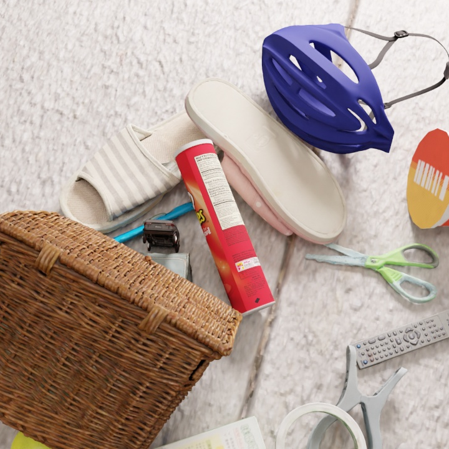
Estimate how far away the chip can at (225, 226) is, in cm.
69.2
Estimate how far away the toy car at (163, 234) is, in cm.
68.8
